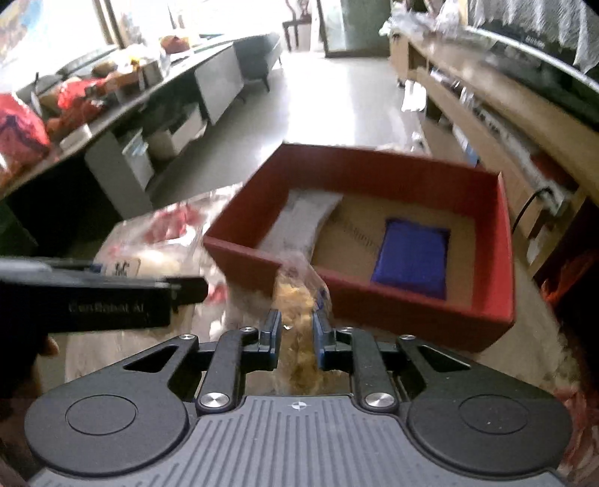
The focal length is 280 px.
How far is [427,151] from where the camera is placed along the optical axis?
2.251ft

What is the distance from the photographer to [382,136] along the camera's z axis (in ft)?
3.301

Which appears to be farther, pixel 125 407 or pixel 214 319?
pixel 214 319

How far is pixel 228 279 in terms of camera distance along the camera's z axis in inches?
11.84

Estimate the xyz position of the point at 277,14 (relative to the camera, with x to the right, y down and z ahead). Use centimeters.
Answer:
(-26.7, -288.6, 243.6)

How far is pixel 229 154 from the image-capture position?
3.537ft

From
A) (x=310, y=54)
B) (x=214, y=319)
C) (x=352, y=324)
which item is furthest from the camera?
(x=310, y=54)

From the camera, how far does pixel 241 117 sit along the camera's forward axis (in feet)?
4.374

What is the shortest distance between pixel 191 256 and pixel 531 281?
41.3cm

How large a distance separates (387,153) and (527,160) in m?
0.243

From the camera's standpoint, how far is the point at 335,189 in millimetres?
359

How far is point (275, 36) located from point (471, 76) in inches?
67.71

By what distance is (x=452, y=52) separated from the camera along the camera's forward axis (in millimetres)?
548

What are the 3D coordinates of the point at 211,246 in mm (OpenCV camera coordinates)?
(-82, -7, 253)

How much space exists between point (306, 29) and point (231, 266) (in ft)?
10.919

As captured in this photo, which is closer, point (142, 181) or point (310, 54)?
point (142, 181)

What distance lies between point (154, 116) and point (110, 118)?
312 mm

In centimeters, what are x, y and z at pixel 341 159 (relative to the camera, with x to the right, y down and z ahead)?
(5.1, -11.6, 32.6)

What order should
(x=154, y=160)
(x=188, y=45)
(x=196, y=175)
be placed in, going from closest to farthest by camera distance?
(x=154, y=160) < (x=196, y=175) < (x=188, y=45)

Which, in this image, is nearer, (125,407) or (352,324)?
(125,407)

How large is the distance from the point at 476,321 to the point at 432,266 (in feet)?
0.305

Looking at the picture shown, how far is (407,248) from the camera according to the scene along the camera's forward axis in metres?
0.273

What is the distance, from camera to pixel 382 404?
5.5 centimetres
